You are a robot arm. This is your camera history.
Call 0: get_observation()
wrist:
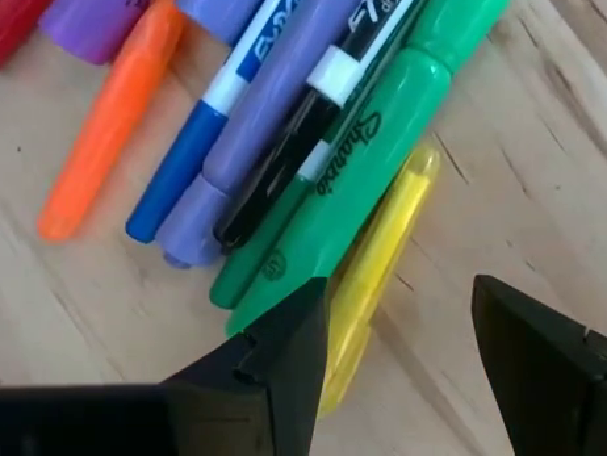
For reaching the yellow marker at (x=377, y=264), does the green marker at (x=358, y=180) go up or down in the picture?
down

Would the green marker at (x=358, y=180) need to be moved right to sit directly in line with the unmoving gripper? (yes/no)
yes

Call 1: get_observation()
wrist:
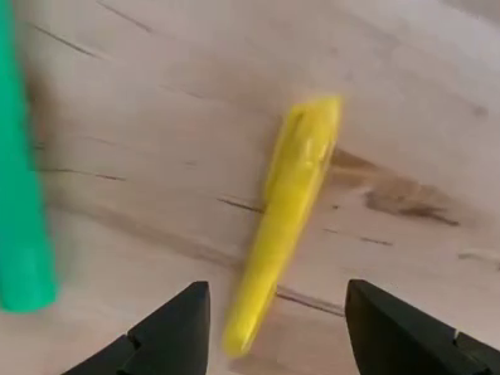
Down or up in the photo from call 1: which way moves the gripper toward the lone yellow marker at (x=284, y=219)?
up

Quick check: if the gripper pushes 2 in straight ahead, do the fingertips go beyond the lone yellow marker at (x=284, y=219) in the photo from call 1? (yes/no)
yes

